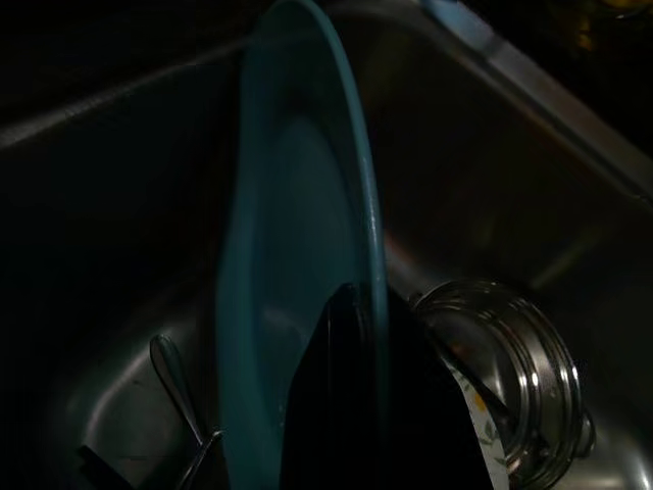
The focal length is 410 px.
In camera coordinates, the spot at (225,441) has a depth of 8 in.
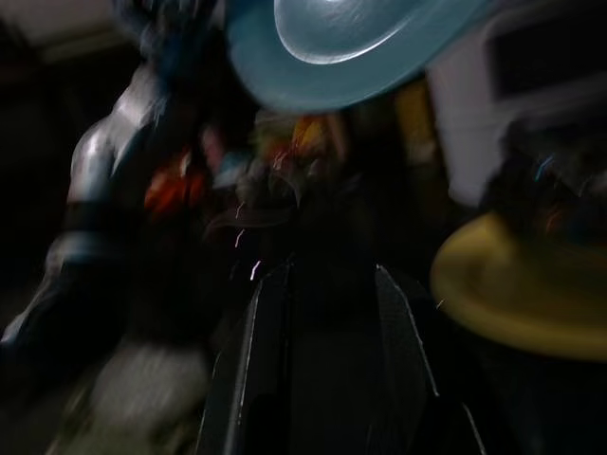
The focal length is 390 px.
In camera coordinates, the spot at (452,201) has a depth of 20 in.
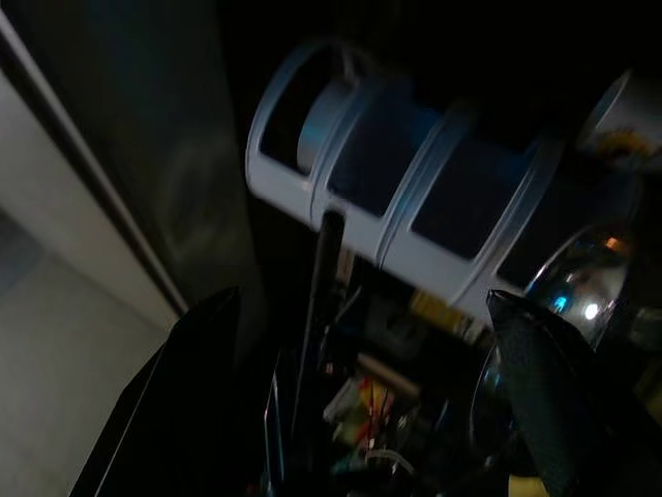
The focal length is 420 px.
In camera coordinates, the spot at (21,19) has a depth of 17 in.
